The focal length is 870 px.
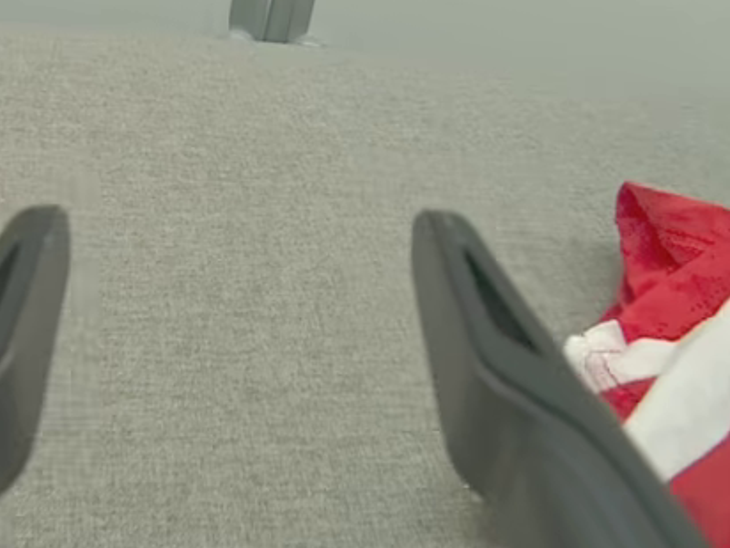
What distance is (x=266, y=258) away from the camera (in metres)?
0.296

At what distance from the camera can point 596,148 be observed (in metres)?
0.426

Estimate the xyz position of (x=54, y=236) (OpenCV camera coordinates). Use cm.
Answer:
(-3.5, -0.4, 9.5)

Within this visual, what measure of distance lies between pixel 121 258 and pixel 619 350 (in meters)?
0.151

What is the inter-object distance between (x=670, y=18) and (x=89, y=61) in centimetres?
65.6

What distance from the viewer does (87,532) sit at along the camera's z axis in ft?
0.673

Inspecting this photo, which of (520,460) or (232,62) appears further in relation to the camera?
(232,62)

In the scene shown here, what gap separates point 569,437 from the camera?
0.079 m

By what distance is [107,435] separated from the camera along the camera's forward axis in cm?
22.6

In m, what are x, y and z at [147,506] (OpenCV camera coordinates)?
(-0.054, 0.057, 0.215)

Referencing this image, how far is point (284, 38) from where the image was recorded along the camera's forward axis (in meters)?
0.772

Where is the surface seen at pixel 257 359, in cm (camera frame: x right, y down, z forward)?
(-3.2, 2.5, 25.9)

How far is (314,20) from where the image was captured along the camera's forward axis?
0.769 metres

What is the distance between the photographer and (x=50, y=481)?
21.1cm

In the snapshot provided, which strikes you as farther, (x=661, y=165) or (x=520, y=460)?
(x=661, y=165)

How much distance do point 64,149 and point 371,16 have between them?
0.518 metres

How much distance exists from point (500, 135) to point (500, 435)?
0.343 meters

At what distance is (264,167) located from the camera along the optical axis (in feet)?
1.108

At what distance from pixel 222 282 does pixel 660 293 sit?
136 millimetres

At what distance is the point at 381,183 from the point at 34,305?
0.270 m
